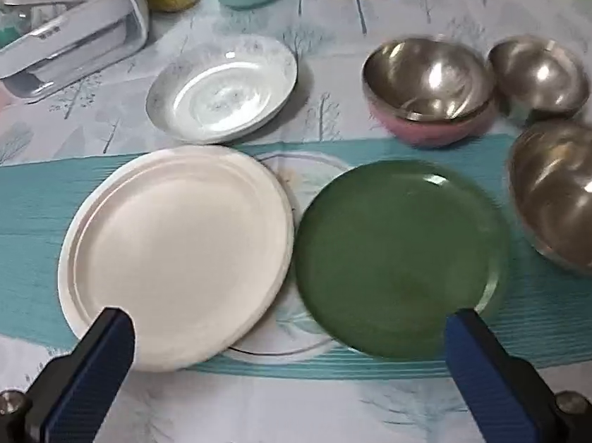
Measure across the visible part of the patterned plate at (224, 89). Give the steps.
Real size ≈ 17.6 cm
Opposite edges: (154, 124), (293, 54)
Size in the image = √((293 − 154)² + (124 − 54)²) = 156 px
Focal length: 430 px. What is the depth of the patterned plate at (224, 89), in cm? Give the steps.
Distance from the camera = focal length × real size / size in the image = 430 × 17.6 / 156 = 48.5 cm
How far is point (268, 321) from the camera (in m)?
0.327
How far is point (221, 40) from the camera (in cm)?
51.5
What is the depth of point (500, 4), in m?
0.516
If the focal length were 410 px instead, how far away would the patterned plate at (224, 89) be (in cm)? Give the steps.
Distance from the camera = focal length × real size / size in the image = 410 × 17.6 / 156 = 46.3 cm
